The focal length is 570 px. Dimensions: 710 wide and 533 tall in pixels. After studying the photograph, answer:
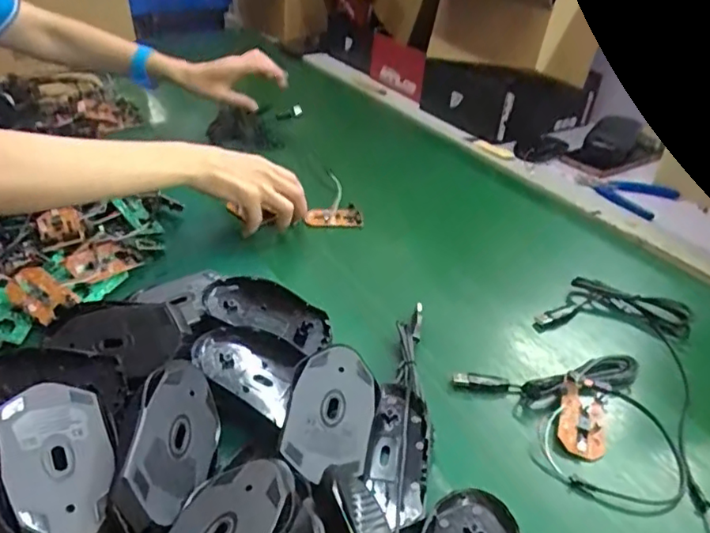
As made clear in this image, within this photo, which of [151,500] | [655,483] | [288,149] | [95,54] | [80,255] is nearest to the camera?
[151,500]

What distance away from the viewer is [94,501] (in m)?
0.324

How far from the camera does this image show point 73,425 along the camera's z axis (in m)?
0.355

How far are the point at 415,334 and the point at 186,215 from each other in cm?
32.5

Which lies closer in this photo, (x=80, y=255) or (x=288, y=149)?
(x=80, y=255)

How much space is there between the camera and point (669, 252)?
675 millimetres

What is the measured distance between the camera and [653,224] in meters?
0.719

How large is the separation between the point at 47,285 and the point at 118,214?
116 mm

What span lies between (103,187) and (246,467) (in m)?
0.309

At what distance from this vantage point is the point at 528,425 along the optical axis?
455 millimetres

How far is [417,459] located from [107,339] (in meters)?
0.252

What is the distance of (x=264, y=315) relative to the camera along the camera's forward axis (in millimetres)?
500

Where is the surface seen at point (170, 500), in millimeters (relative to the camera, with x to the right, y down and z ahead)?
(-108, 137, 334)

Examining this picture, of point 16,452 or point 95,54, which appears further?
point 95,54

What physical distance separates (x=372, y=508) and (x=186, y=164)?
0.387m

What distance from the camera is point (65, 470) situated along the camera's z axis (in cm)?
33.2

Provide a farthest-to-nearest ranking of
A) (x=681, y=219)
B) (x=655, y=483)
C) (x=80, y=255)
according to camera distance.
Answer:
(x=681, y=219) > (x=80, y=255) > (x=655, y=483)

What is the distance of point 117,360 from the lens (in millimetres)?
432

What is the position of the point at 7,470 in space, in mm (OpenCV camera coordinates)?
(-195, 114, 321)

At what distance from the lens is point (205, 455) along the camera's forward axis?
0.374 metres

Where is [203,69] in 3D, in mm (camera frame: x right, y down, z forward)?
(-233, -303, 881)

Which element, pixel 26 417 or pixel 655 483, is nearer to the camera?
pixel 26 417

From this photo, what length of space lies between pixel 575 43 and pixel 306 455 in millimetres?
725
